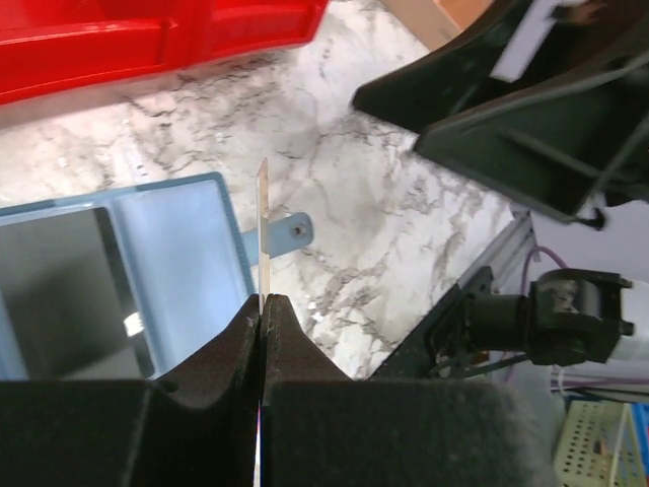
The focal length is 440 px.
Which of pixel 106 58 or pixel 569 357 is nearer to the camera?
pixel 106 58

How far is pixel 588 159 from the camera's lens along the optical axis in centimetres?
19.9

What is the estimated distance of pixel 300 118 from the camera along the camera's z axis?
1.096 feet

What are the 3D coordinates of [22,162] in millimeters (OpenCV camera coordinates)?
(-132, -36, 182)

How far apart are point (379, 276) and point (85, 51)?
291mm

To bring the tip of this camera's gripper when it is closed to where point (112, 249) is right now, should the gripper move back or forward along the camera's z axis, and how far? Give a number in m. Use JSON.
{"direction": "forward", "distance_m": 0.052}

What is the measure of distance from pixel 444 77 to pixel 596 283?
0.288 m

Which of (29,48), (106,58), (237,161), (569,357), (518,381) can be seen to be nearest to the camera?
(29,48)

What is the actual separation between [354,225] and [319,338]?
102mm

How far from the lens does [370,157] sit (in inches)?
16.00

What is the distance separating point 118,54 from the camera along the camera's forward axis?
182mm

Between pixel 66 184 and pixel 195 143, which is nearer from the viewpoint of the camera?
pixel 66 184

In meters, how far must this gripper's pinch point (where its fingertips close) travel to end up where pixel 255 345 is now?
0.049

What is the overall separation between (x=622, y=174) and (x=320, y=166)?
0.628ft

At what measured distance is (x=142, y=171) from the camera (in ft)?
0.745

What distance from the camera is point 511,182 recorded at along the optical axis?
0.201 meters

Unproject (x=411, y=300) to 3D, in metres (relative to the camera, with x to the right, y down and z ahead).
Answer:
(0.084, 0.056, 0.437)

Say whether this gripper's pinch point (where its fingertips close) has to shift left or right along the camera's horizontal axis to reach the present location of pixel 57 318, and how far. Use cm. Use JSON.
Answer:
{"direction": "left", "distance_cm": 9.4}

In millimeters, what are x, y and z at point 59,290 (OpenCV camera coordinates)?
(-114, 20, 178)

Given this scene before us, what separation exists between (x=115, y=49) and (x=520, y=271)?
651 mm

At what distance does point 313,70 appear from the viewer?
354mm

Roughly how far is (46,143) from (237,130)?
120 mm

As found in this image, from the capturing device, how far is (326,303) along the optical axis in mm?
334

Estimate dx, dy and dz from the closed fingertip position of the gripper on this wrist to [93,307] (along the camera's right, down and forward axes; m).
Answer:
(-0.084, 0.009, 0.042)

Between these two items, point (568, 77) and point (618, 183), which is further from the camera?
point (618, 183)

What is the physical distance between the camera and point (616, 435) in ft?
2.424

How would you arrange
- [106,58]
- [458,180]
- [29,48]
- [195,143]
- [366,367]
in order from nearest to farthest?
[29,48] < [106,58] < [195,143] < [366,367] < [458,180]
